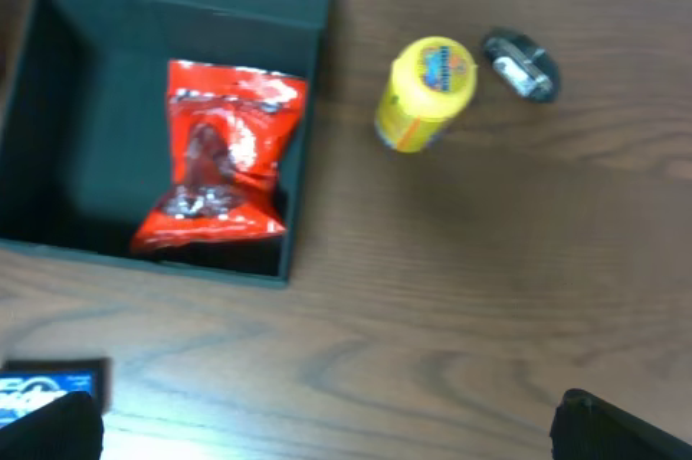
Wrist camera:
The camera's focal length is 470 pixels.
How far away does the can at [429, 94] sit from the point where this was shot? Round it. 31 cm
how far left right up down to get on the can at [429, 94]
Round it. Right by 7 cm; up by 4 cm
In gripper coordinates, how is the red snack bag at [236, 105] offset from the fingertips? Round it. Left by 7 cm; up by 3 cm; forward by 29 cm
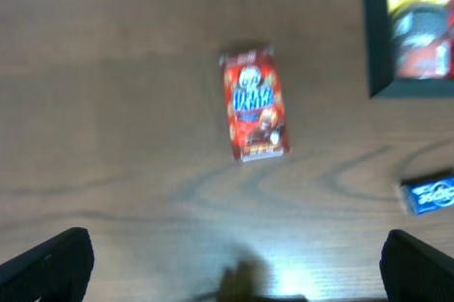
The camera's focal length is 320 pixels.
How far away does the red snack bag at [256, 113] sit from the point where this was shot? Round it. 42 cm
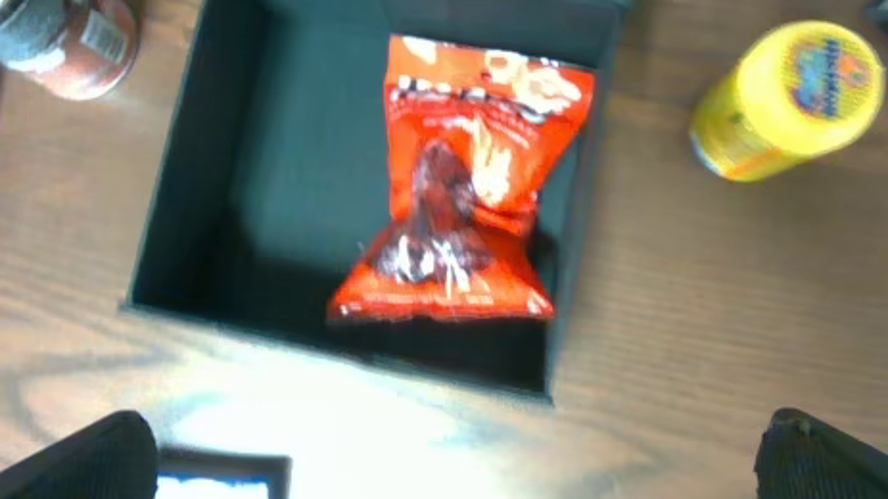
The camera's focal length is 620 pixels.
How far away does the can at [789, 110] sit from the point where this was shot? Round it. 26 cm
